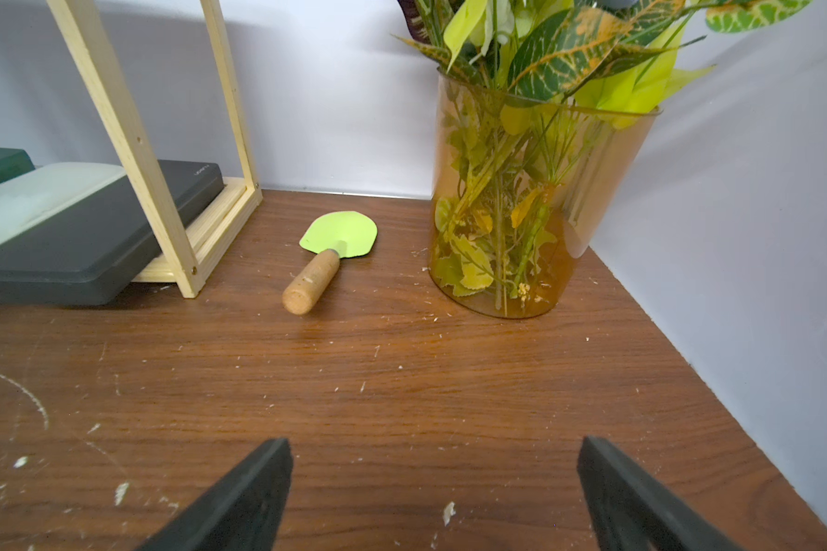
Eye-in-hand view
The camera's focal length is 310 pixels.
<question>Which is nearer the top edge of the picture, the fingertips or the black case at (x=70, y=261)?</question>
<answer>The black case at (x=70, y=261).</answer>
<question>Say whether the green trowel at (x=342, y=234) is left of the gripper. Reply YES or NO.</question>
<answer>YES.</answer>
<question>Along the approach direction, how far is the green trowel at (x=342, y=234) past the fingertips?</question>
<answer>About 0.279m.</answer>
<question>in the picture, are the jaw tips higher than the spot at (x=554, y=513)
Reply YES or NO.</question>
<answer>YES.</answer>
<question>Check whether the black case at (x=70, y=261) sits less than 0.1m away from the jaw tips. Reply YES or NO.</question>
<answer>NO.</answer>
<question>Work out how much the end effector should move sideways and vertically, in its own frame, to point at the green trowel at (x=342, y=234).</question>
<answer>Left: 0.095m; down: 0.029m.</answer>
